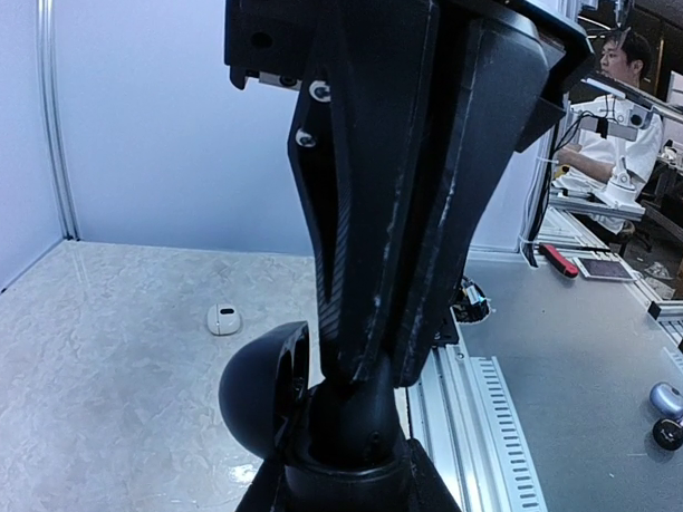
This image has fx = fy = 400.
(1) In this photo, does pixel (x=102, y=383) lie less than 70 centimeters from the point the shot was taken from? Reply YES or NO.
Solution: YES
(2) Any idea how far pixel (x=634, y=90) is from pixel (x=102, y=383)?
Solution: 89.1 centimeters
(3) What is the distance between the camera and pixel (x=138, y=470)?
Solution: 31.4 centimeters
